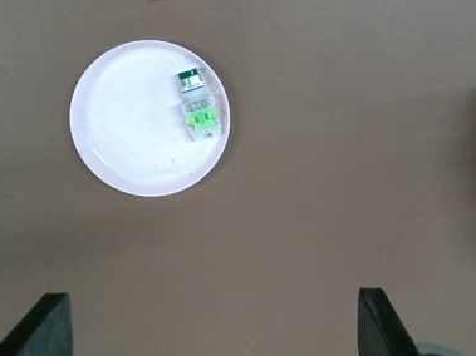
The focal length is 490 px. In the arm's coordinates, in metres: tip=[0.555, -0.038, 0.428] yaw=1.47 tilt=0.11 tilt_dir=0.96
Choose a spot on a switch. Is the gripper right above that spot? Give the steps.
Switch: at (197, 107)
Where the gripper would land: (205, 121)
Error right in the image: about -0.009 m
Error up in the image: about 0.017 m
Image right, in the arm's axes = (cos(yaw), sin(yaw)) = (cos(1.47), sin(1.47)) = (0.101, 0.995)
Image up, in the arm's axes = (-sin(yaw), cos(yaw)) = (-0.995, 0.101)
Move = error right * image right + error up * image up = -0.009 * (0.101, 0.995) + 0.017 * (-0.995, 0.101) = (-0.018, -0.007) m
Goal = tip + move = (0.555, -0.038) + (-0.018, -0.007) = (0.537, -0.045) m
Distance to move = sqrt((-0.018)^2 + (-0.007)^2) = 0.019 m
Lined up (within 0.02 m)? 0.019 < 0.02, so yes
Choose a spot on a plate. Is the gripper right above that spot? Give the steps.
Plate: at (126, 130)
Where the gripper would land: (205, 121)
Error right in the image: about -0.094 m
Error up in the image: about -0.012 m
Image right, in the arm's axes = (cos(yaw), sin(yaw)) = (cos(1.47), sin(1.47)) = (0.101, 0.995)
Image up, in the arm's axes = (-sin(yaw), cos(yaw)) = (-0.995, 0.101)
Move = error right * image right + error up * image up = -0.094 * (0.101, 0.995) + (-0.012) * (-0.995, 0.101) = (0.002, -0.095) m
Goal = tip + move = (0.555, -0.038) + (0.002, -0.095) = (0.557, -0.133) m
Distance to move = sqrt(0.002^2 + (-0.095)^2) = 0.095 m
Lined up (within 0.02 m)? 0.095 >= 0.02, so no
